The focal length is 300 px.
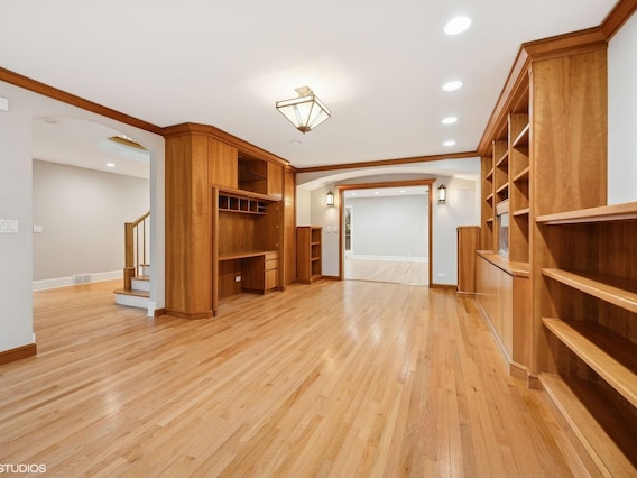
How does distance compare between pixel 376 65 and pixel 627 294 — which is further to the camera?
pixel 376 65

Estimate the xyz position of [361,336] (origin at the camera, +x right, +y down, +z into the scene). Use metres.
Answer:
(0.49, 1.11, 3.45)

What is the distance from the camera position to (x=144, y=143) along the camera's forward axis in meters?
4.00

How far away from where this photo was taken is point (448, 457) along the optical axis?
5.23 feet

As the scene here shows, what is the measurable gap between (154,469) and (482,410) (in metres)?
1.99

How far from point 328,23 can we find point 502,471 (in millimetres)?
2837

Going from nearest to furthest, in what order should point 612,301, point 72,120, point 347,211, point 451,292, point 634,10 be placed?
point 612,301 < point 634,10 < point 72,120 < point 451,292 < point 347,211

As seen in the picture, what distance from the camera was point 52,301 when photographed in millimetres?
5077

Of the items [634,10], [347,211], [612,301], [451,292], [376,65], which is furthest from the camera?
[347,211]

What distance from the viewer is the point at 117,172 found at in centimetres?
741

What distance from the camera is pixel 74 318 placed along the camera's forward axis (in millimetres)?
4116

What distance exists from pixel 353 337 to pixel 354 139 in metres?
3.01

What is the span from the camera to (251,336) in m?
3.43

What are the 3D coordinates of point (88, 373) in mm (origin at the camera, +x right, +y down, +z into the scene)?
(-1959, 1137, 2510)

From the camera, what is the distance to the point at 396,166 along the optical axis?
6.11 m

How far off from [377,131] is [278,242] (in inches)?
115

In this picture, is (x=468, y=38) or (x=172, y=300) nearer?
(x=468, y=38)

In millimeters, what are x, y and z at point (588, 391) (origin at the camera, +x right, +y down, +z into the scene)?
(1798, 1015, 2042)

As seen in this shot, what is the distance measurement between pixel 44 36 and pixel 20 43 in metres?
0.26

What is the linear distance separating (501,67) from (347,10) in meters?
1.63

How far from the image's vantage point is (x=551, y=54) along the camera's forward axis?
7.53ft

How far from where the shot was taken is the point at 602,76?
221 centimetres

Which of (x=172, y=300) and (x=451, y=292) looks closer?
(x=172, y=300)
